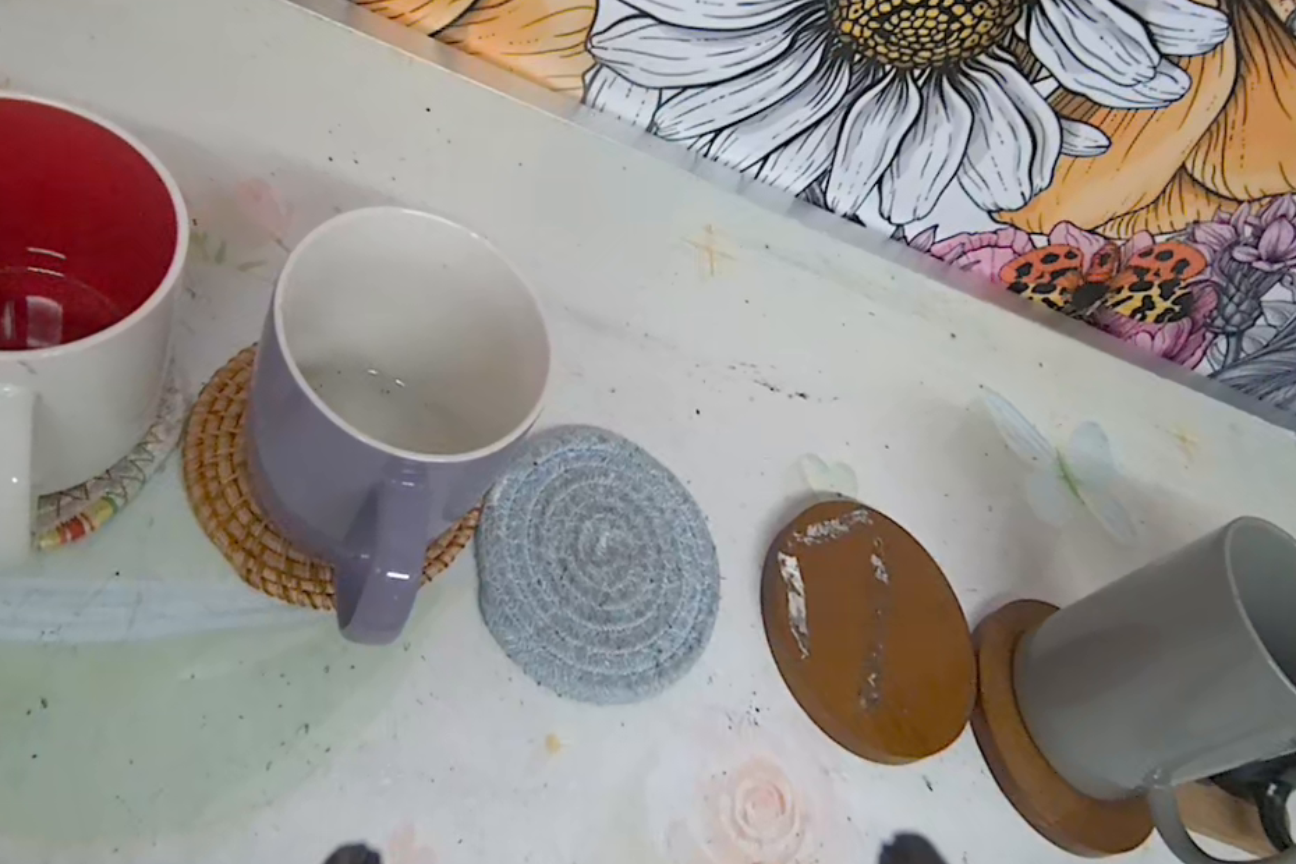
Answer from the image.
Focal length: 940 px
What's your best estimate of how long the lilac cup is? Roughly is fine. Tell me briefly.
Answer:
I'd put the lilac cup at 0.11 m.
Would a 0.1 m slot accommodate the lilac cup widthwise? Yes or no?
Answer:
Yes
What's the 3D distance the plain brown disc coaster at (868, 641) to the lilac cup at (450, 328)? Roughly is fine. Tell me briefly.
Answer:
It comes to 0.22 m.
Tell me the distance from the viewpoint to the grey woven coaster at (590, 548). Roughly is fine. Tell me briefly.
Answer:
That's 0.38 m.
Need the farther of the lilac cup and the plain brown disc coaster at (868, 641) from the camera. Tell me briefly.
Answer:
The plain brown disc coaster is more distant.
